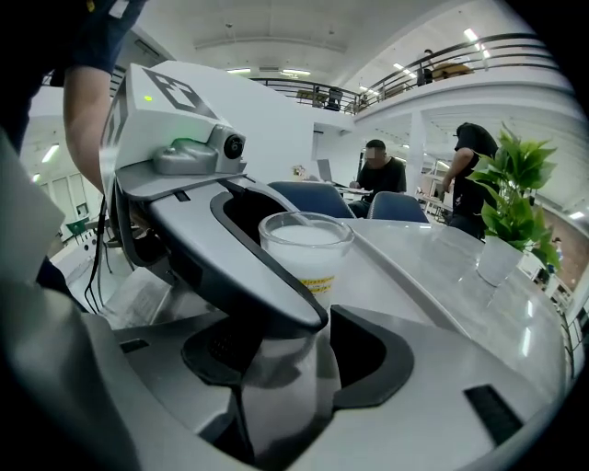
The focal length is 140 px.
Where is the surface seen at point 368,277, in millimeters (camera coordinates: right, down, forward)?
(101, 56, 172)

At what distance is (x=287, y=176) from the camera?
9.158 feet

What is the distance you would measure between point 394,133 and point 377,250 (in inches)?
230.11

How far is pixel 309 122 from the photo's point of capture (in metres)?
2.341

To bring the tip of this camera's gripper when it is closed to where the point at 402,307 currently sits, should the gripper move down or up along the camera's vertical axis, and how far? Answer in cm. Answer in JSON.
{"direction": "down", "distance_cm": 2.9}

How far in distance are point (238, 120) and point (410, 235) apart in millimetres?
3102

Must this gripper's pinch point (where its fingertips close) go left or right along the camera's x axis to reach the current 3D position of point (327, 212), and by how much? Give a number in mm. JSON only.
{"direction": "right", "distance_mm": 131}

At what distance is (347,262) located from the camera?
200 mm

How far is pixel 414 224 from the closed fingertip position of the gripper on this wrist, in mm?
570

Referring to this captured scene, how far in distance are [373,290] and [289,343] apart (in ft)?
0.378

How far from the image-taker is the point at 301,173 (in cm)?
125.9

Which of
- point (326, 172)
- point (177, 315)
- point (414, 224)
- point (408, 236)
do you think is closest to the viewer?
point (177, 315)

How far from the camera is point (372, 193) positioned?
1176mm

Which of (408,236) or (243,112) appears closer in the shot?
(408,236)

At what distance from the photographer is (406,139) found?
141.79 inches

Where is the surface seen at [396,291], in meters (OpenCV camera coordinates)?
(0.129, 0.070, 0.146)

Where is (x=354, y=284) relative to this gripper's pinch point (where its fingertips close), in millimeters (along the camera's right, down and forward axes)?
(83, 8, 55)

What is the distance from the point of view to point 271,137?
235.2 cm

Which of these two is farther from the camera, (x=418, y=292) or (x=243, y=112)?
(x=243, y=112)

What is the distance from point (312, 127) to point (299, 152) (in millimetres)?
594

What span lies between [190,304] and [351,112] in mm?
5975

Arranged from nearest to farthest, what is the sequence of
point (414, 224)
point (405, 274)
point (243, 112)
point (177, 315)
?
point (177, 315)
point (405, 274)
point (414, 224)
point (243, 112)

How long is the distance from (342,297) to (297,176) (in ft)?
4.286

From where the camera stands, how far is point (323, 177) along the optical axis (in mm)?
1415

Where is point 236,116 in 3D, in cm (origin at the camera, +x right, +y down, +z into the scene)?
(-109.1, -225.0, 201.4)

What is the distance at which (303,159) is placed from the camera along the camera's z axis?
2.680 m

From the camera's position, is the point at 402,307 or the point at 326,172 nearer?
the point at 402,307
